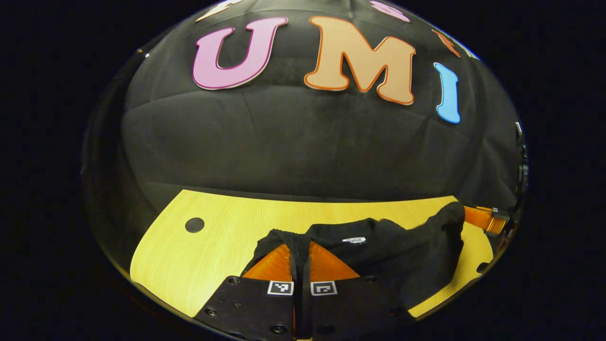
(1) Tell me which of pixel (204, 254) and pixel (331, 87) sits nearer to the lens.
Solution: Pixel (204, 254).
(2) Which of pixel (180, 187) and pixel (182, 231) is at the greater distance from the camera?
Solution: Pixel (180, 187).
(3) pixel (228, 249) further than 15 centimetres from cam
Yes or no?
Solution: Yes.
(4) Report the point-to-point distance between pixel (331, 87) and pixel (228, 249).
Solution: Approximately 45.6 centimetres.
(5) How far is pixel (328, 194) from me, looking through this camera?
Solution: Approximately 44.6 centimetres.
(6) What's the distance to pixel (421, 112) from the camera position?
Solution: Approximately 34.0 centimetres.
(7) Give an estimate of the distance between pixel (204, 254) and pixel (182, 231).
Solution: Approximately 8.8 centimetres.
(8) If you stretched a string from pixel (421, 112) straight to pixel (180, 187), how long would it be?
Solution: Approximately 86.5 centimetres.
